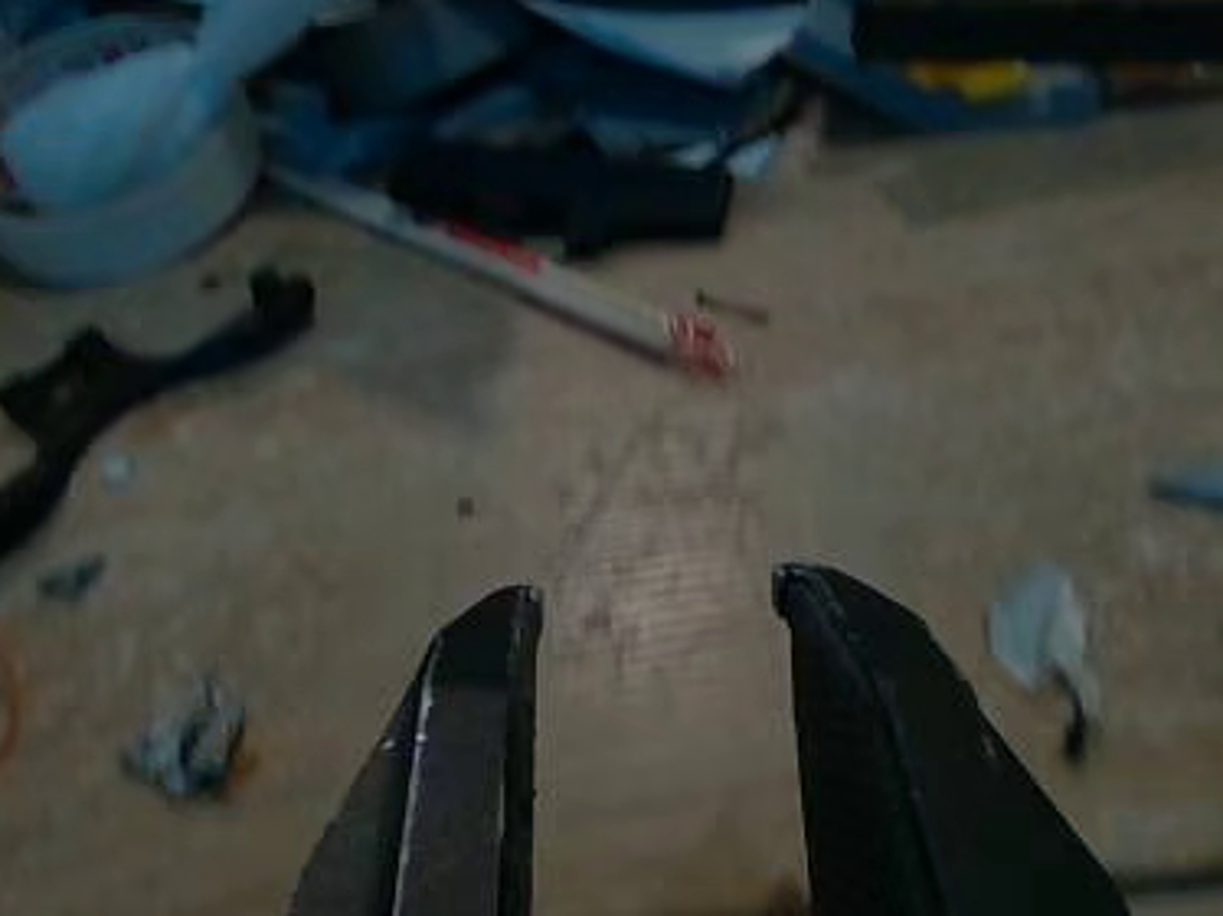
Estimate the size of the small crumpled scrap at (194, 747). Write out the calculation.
Physical span ≈ 2.0 cm
Opposite edges: (154, 789), (239, 703)
Apparent span = sqrt((239 - 154)^2 + (789 - 703)^2) = 121 px
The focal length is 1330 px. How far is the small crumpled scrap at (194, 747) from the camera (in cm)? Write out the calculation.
Depth = focal length * physical span / apparent span = 1330 * 2.0 / 121 = 22.0 cm
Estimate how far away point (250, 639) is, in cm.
25.0
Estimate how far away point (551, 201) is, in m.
0.347
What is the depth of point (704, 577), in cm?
24.7
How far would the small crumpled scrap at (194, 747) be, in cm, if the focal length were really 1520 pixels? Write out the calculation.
Depth = focal length * physical span / apparent span = 1520 * 2.0 / 121 = 25.1 cm
